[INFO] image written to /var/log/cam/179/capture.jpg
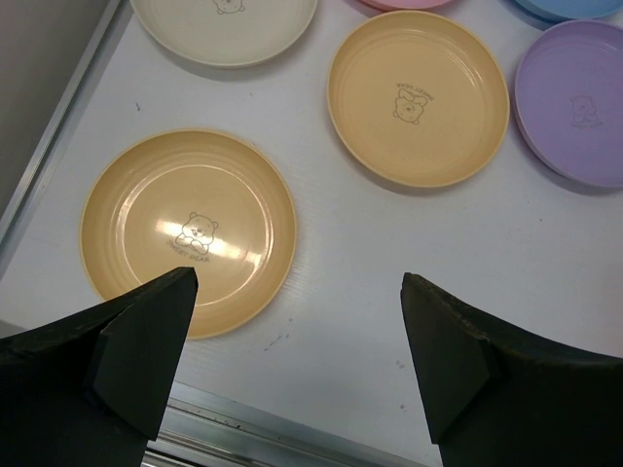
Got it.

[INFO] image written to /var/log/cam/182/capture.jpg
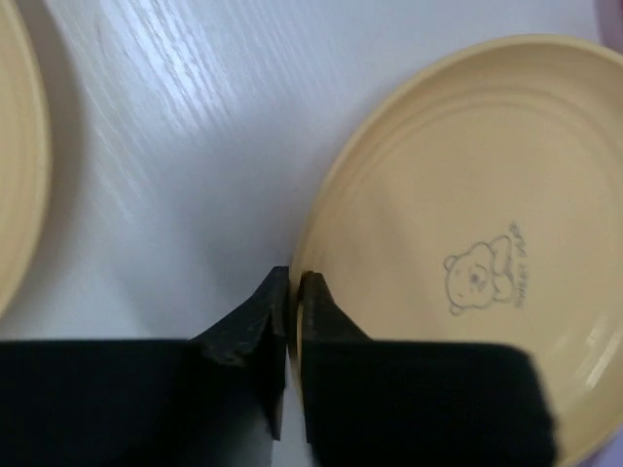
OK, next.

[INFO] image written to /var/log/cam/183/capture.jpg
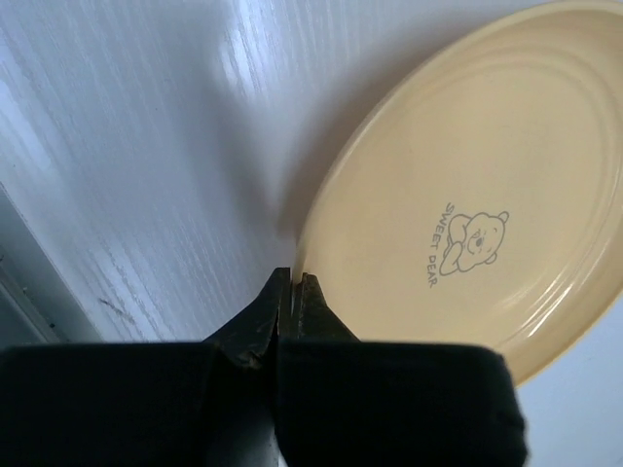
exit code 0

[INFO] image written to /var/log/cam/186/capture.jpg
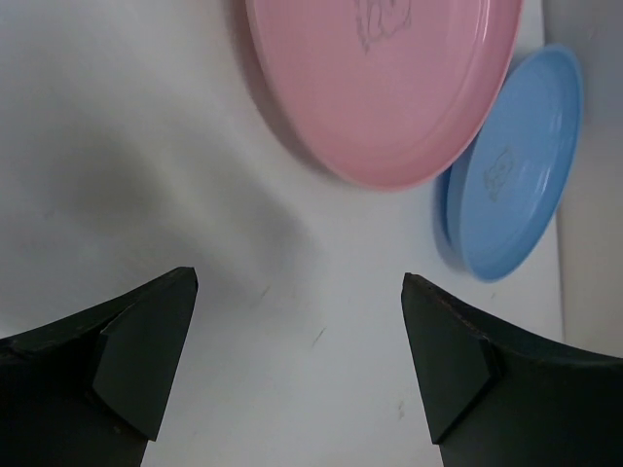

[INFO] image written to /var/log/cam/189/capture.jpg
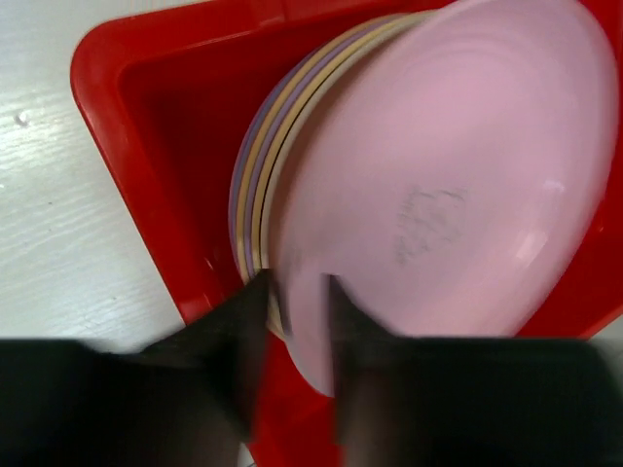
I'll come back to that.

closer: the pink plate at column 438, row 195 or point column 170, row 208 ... Point column 170, row 208.
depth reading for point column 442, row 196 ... 19.9 cm.
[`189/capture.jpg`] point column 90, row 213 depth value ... 19.8 cm.
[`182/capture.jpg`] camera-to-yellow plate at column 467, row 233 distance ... 16.3 cm.
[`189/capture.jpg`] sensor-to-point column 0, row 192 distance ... 17.9 cm.
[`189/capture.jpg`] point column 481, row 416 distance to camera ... 3.0 cm.
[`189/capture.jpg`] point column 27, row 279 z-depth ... 19.5 cm.
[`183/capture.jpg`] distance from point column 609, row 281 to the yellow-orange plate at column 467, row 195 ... 11.4 cm.
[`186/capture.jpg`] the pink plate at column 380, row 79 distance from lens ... 22.0 cm.
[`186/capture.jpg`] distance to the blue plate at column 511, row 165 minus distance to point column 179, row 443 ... 14.5 cm.
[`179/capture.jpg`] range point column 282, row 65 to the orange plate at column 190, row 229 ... 20.3 cm.
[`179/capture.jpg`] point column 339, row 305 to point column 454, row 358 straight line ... 29.0 cm.
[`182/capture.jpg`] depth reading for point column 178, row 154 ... 14.1 cm.
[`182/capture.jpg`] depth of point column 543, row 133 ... 16.0 cm.
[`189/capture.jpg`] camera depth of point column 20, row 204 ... 18.4 cm.
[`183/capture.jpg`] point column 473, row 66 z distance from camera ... 13.9 cm.
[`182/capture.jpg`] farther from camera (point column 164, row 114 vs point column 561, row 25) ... Point column 561, row 25.
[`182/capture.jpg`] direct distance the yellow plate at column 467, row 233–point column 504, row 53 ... 7.0 cm.
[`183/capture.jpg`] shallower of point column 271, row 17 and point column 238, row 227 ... Point column 271, row 17.
